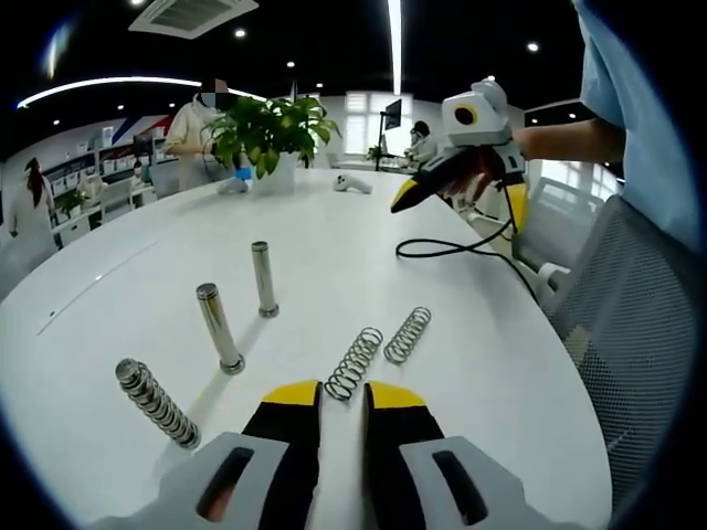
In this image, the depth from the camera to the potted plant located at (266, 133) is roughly 51.3 cm.
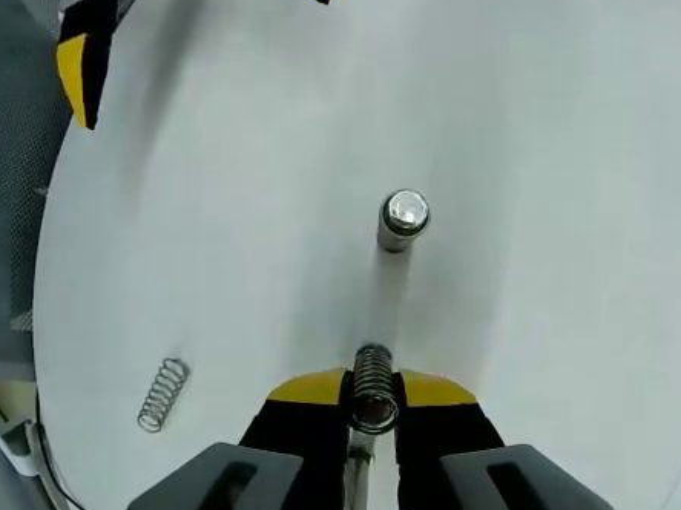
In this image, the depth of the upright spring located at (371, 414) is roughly 9.0 cm.
